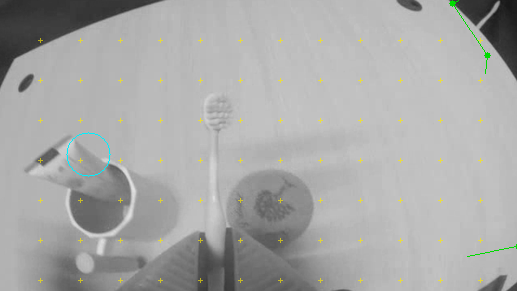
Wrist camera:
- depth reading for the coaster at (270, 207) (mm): 284
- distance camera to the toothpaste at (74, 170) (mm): 170
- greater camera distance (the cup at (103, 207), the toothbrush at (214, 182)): cup
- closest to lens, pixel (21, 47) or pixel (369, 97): pixel (369, 97)
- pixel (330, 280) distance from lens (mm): 240
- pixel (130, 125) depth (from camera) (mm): 355
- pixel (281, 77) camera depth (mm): 366
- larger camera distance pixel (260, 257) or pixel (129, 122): pixel (129, 122)
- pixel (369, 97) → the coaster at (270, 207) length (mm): 205
